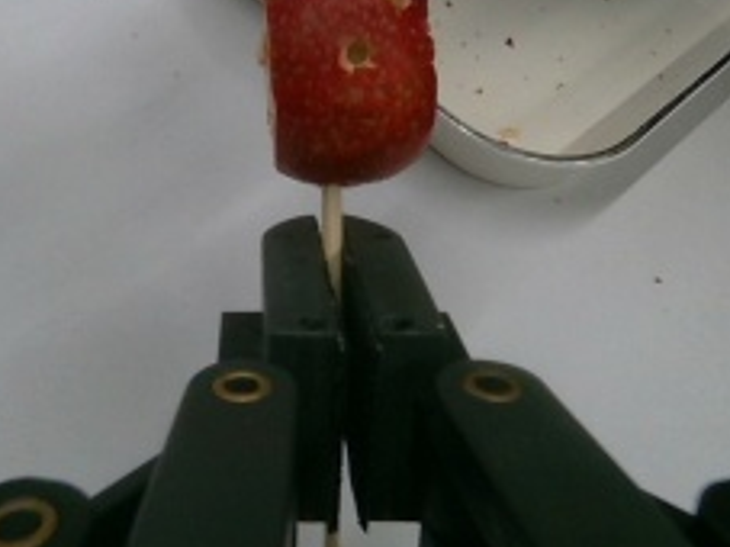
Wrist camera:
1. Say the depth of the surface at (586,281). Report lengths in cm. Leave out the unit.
16.8
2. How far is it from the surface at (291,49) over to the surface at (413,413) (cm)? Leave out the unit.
4.5
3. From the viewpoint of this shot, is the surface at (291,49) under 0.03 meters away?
No
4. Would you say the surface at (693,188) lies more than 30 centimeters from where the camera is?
No
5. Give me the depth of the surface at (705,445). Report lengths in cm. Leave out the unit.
15.3
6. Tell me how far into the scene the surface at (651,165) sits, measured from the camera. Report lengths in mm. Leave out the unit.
191
